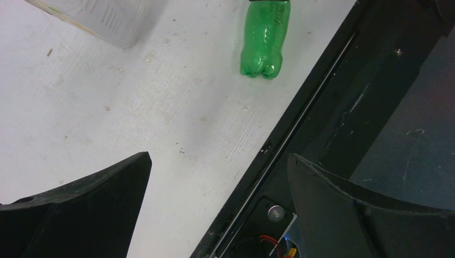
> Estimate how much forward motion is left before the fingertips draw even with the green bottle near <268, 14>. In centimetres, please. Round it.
23 centimetres
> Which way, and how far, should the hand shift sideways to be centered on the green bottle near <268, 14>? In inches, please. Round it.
right: 2 inches
